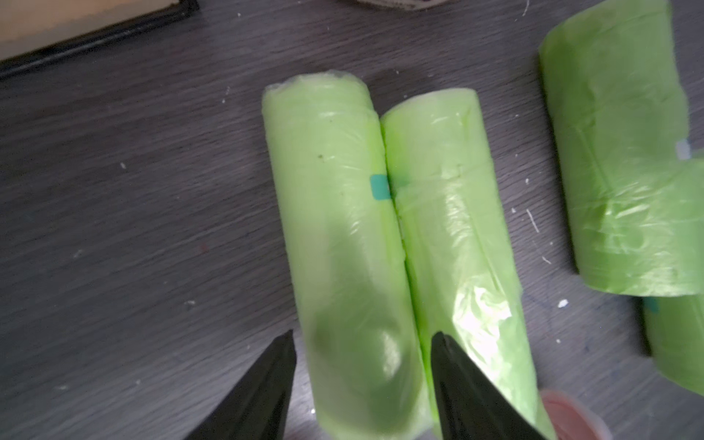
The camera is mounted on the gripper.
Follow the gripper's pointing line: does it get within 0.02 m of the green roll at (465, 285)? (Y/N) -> N.
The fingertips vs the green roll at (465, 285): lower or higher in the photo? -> Lower.
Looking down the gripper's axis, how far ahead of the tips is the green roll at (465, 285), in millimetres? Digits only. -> 11
